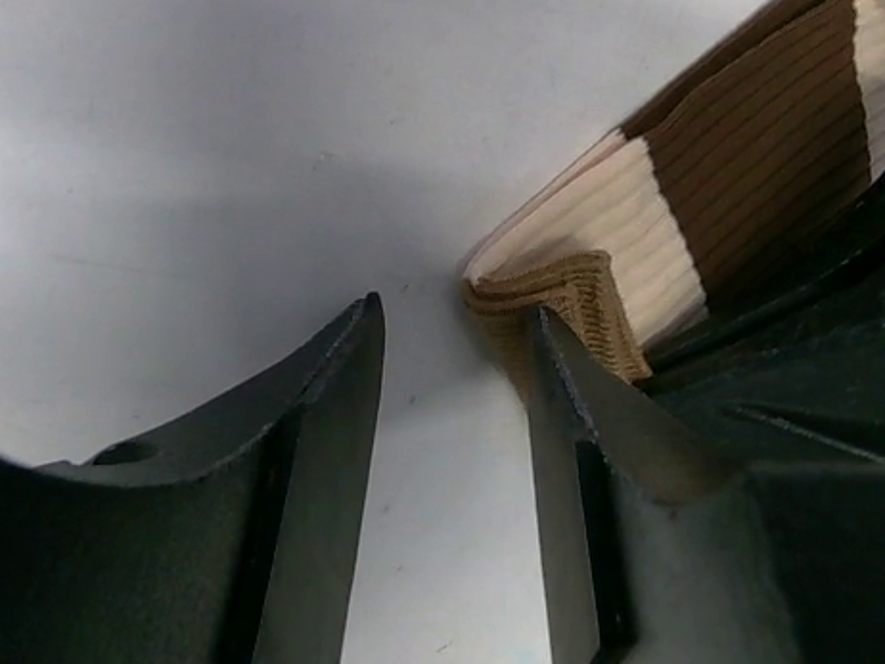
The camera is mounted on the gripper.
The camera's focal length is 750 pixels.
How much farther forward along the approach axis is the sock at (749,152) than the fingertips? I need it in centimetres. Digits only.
5.0
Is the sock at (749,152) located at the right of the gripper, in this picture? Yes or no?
yes
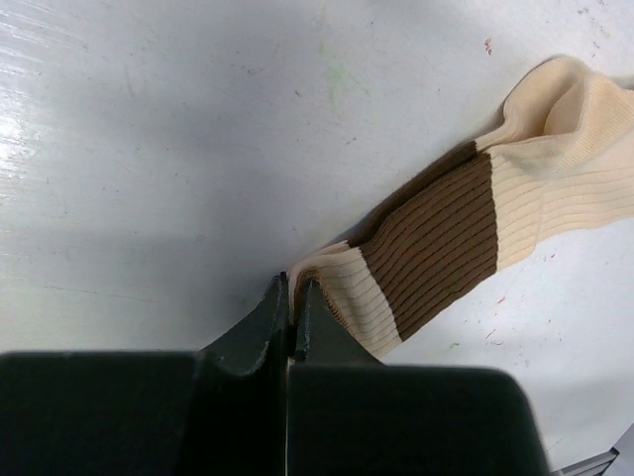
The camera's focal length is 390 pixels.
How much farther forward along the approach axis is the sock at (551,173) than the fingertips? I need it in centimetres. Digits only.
5.4
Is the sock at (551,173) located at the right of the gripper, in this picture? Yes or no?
yes
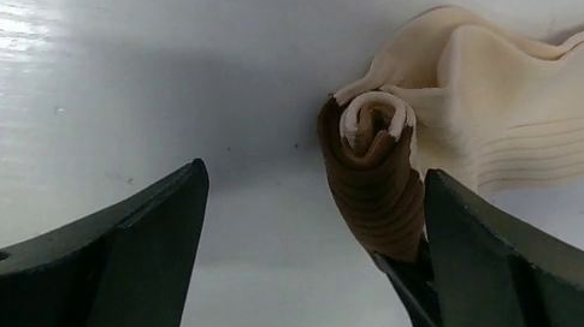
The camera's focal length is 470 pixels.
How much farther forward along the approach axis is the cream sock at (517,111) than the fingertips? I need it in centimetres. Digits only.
5.4
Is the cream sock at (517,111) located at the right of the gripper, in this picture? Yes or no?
yes
